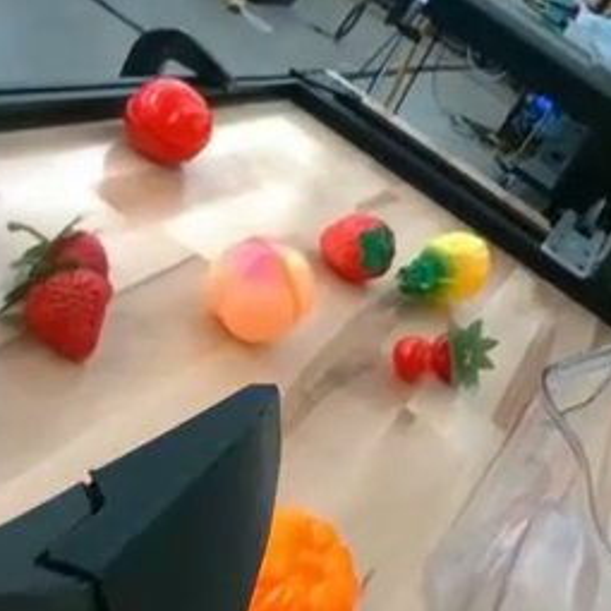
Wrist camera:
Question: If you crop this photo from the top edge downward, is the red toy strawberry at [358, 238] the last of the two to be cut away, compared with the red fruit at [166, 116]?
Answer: Yes.

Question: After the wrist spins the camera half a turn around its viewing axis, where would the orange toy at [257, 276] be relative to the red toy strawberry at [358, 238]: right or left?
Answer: Right.

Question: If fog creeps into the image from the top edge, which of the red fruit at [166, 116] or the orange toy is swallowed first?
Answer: The red fruit.

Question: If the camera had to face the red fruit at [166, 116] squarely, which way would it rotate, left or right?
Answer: Left.

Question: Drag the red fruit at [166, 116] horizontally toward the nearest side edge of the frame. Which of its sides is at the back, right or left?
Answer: Right.

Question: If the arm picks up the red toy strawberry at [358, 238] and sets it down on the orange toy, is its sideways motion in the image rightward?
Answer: No.

